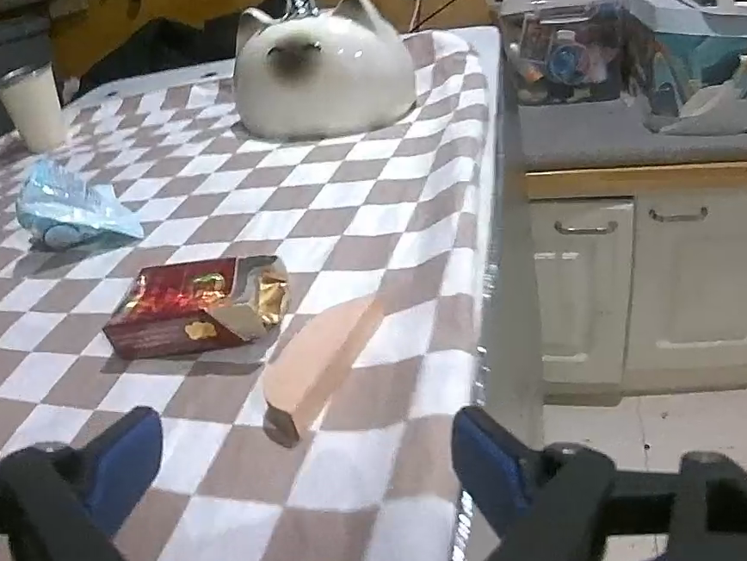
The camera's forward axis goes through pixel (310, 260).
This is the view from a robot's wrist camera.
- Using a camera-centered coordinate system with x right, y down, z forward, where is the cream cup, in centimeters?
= (-34.4, -18.9, 72.8)
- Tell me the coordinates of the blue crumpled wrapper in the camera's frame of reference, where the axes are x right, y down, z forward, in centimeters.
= (-17.3, -4.5, 44.8)
